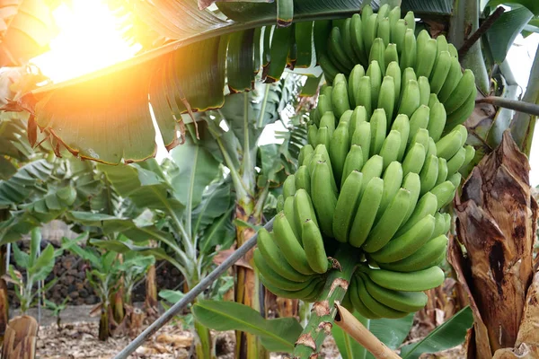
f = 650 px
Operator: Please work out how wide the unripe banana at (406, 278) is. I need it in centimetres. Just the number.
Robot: 4
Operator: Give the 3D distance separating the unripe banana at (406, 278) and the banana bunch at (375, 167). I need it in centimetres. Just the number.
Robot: 24
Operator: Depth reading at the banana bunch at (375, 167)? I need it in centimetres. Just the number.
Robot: 134
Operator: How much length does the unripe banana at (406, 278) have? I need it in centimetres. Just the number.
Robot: 17
